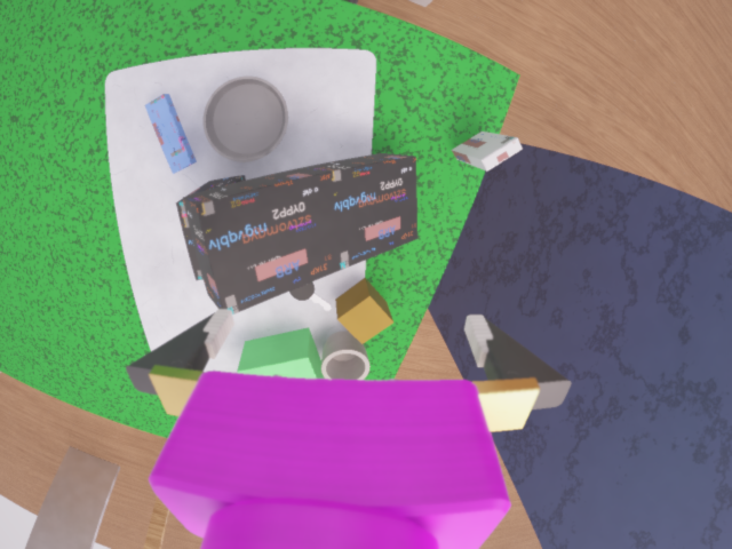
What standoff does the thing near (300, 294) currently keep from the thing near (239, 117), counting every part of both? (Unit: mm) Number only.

124

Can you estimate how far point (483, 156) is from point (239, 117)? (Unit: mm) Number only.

208

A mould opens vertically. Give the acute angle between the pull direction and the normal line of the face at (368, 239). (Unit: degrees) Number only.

33

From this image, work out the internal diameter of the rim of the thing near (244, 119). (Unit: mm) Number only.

70

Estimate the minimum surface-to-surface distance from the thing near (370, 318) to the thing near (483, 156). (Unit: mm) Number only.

149

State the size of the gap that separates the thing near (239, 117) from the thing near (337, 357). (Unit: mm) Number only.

197

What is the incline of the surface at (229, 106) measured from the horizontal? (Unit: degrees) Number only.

0

